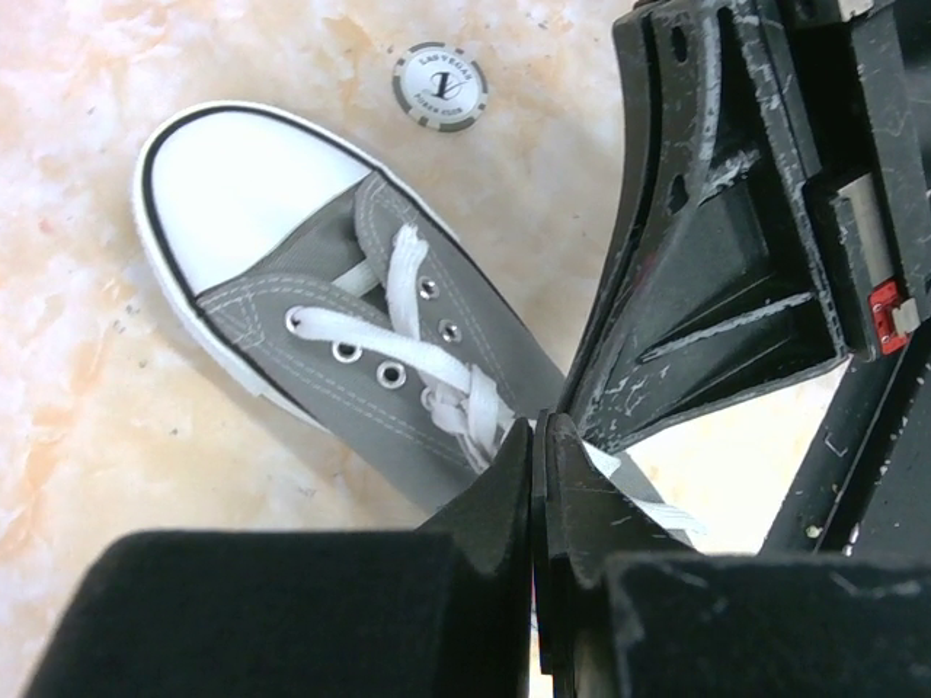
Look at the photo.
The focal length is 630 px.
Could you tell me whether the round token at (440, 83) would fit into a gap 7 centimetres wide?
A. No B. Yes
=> B. Yes
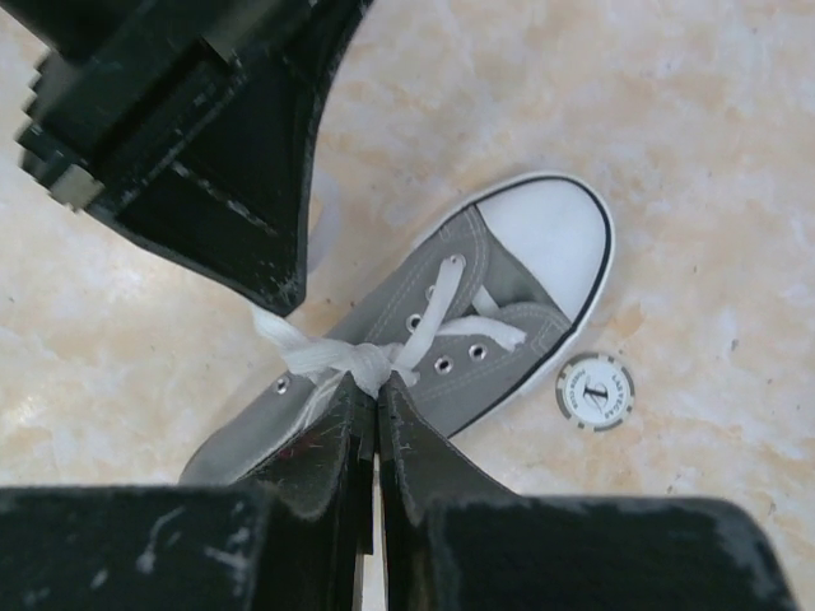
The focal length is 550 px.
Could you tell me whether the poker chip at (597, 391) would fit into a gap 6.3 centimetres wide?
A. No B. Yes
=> B. Yes
